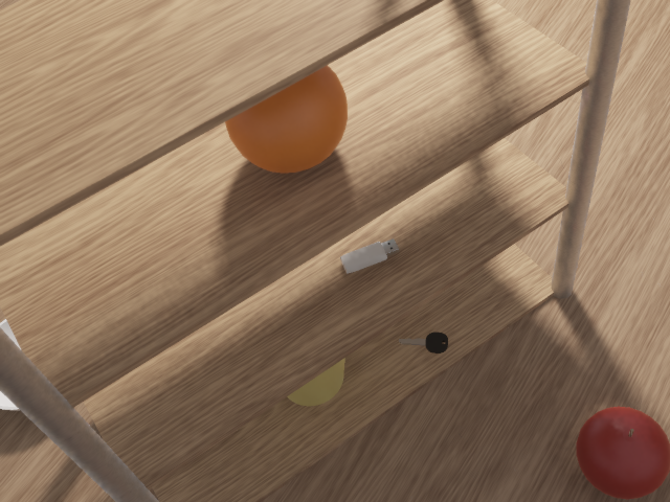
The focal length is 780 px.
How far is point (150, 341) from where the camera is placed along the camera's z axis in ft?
1.531

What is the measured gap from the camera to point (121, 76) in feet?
1.319

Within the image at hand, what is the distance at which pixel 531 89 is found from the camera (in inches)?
21.70

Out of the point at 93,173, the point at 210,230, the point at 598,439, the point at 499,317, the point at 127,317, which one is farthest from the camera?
the point at 499,317

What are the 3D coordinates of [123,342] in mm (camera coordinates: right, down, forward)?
(-127, 55, 469)

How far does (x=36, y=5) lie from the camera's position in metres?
0.451

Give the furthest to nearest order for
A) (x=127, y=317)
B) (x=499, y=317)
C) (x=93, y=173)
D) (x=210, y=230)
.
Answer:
(x=499, y=317) → (x=210, y=230) → (x=127, y=317) → (x=93, y=173)

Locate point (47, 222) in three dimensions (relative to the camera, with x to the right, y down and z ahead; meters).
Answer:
(-0.197, -0.020, 0.536)

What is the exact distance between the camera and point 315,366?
597mm

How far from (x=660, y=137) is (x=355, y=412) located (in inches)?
18.41

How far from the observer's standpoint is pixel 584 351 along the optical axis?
731 mm

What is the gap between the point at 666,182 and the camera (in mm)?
836

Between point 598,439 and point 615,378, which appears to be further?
point 615,378

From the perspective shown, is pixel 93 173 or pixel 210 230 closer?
pixel 93 173

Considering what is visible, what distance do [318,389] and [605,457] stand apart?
24.3cm

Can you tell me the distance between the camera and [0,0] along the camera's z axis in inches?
47.76

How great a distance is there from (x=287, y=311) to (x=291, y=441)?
147 millimetres

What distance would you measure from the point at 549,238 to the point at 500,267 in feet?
0.212

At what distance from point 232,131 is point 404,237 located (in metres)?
0.214

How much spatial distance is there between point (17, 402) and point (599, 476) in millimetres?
438

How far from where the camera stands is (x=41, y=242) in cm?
52.6

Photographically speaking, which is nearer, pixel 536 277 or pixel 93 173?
pixel 93 173

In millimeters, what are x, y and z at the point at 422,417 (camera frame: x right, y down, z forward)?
(80, 152, 713)
